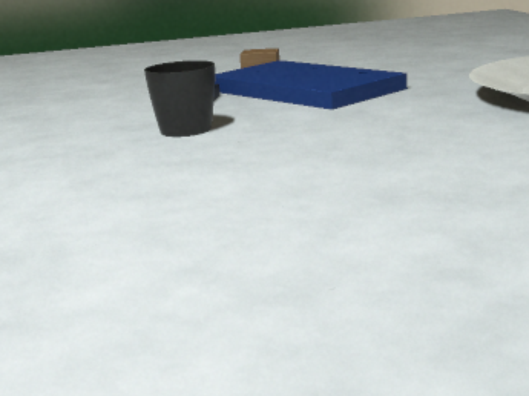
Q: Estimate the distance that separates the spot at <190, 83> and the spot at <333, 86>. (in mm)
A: 185
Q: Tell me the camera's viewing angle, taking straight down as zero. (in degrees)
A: 72
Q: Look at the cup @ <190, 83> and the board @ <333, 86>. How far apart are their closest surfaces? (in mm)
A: 115
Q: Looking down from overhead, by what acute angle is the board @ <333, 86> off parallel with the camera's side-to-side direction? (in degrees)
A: 48
